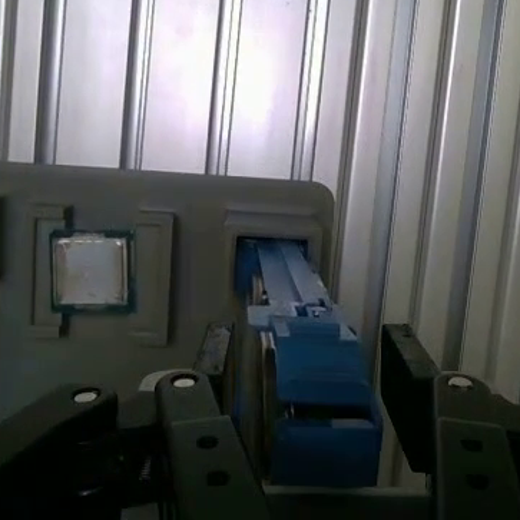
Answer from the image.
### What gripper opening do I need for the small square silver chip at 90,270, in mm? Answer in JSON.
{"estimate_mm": 35}

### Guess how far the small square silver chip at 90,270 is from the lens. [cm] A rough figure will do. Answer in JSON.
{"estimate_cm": 24}

